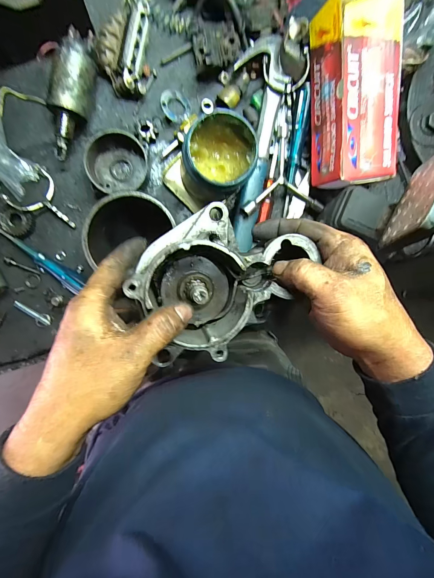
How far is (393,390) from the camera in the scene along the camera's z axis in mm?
230

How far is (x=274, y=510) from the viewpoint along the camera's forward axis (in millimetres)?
178

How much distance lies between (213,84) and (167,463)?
0.481m

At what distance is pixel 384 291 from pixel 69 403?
9.08 inches

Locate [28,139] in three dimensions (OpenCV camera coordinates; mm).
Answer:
(-264, -209, 413)

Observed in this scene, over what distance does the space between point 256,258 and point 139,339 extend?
110 millimetres

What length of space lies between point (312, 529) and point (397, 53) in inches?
18.88

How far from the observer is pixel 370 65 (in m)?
0.361

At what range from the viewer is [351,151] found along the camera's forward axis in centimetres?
39.0

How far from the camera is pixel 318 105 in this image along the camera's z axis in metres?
0.394

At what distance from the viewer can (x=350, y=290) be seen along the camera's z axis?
0.677ft

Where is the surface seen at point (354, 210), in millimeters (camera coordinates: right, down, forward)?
(172, -98, 370)

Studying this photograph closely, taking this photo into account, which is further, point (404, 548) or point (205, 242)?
point (205, 242)

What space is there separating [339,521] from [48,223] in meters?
0.470

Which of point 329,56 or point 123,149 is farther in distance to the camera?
point 123,149

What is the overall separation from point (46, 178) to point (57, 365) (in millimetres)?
329

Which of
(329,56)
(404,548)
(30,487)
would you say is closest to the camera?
(404,548)

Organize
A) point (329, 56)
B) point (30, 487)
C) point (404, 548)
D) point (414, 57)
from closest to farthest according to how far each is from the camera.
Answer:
point (404, 548)
point (30, 487)
point (329, 56)
point (414, 57)

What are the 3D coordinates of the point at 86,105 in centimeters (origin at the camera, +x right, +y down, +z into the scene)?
(-17.1, -24.0, 38.8)

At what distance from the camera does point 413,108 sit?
43.2 centimetres

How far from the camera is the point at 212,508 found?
0.181 metres

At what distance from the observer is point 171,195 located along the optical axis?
0.444 m

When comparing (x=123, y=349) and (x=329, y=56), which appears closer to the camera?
(x=123, y=349)
